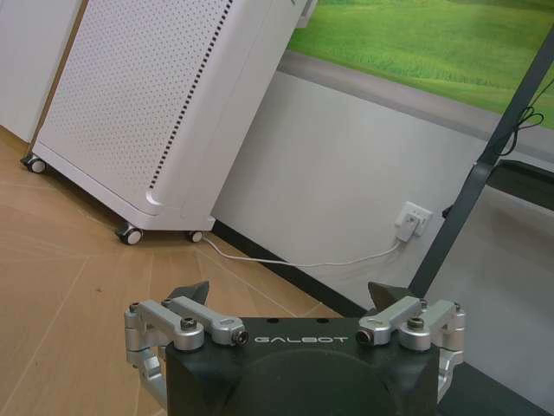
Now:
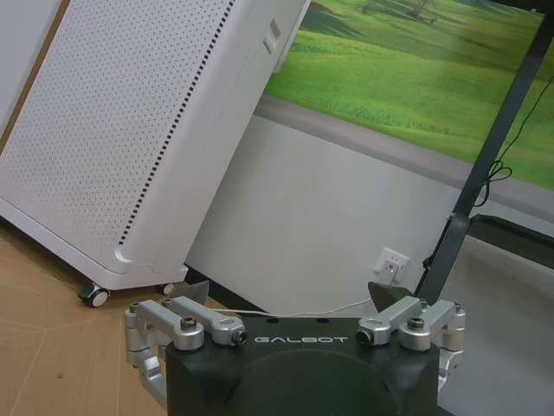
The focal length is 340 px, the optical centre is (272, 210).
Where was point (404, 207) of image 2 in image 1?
[428, 161]
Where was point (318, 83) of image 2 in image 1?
[344, 36]
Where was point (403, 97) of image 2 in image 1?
[433, 47]
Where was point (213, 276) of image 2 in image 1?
[239, 229]
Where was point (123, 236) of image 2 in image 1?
[153, 180]
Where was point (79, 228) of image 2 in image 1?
[114, 174]
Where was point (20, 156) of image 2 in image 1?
[63, 110]
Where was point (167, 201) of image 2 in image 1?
[193, 149]
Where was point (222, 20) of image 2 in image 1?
out of view
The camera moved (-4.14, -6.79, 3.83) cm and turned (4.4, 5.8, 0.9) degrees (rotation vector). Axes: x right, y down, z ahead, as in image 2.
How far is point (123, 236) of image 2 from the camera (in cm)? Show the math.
Match in image 1: (153, 180)
Lens distortion: small
Corrected for the turn = (153, 180) rotated by (-4.4, -5.8, -0.9) degrees = (113, 208)
Parallax in y = 208 − 236 = -28 px
Pixels from centre = 208 − 210 = -2 px
Depth = (focal length × move down − pixels from centre × move ahead) ÷ parallax = (340 × (-6.79) − (-2) × 3.83) ÷ (-28) = (-2308.6 − (-7.66)) ÷ (-28) = -2300.94 ÷ (-28) = 82.2 cm
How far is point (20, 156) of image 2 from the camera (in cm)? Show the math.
Match in image 1: (63, 110)
Lens distortion: small
Corrected for the turn = (63, 110) rotated by (-4.4, -5.8, -0.9) degrees = (16, 135)
Parallax in y = 135 − 156 = -21 px
Pixels from centre = 135 − 210 = -75 px
Depth = (focal length × move down − pixels from centre × move ahead) ÷ parallax = (340 × (-6.79) − (-75) × 3.83) ÷ (-21) = (-2308.6 − (-287.25)) ÷ (-21) = -2021.35 ÷ (-21) = 96.3 cm
